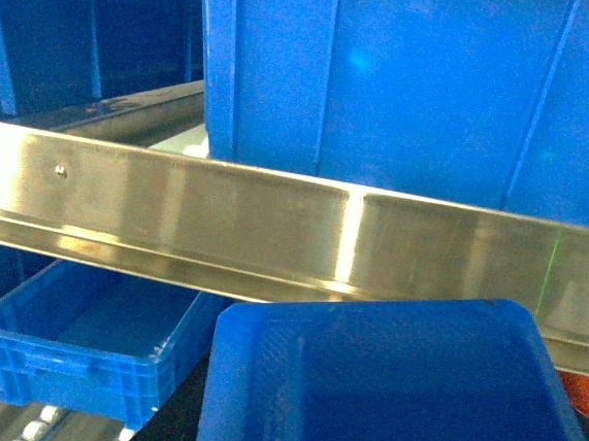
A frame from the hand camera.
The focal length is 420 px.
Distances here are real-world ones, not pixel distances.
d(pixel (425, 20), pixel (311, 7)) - 7 cm.
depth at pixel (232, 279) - 30 cm.
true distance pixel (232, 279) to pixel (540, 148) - 23 cm.
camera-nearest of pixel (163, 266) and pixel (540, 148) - Pixel (540, 148).
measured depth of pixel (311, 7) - 26 cm.
